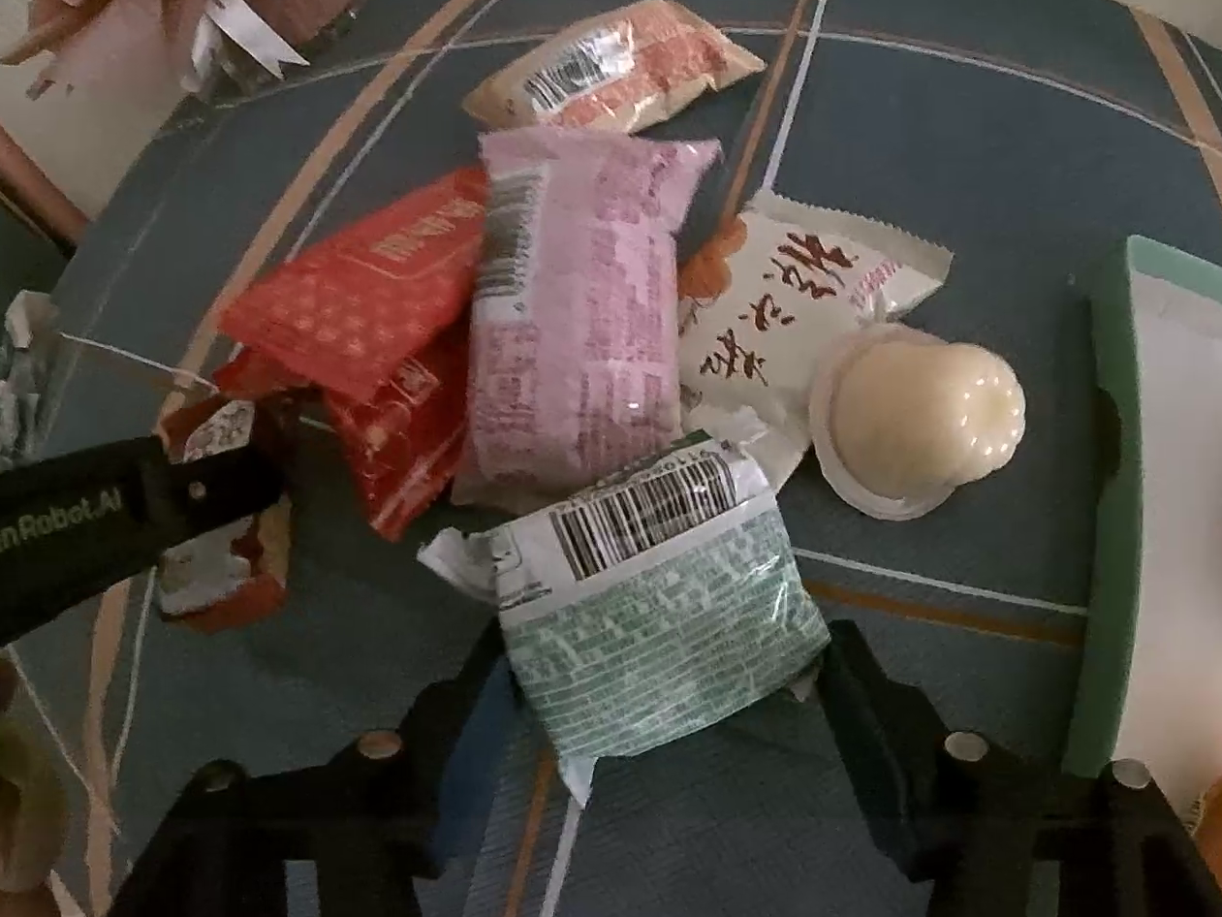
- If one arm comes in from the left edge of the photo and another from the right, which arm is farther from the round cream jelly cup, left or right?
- left
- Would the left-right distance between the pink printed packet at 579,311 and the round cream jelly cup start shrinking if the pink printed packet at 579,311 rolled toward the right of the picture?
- yes
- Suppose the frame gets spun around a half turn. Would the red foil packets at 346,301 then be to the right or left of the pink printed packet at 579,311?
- right
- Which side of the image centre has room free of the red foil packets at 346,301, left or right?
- right
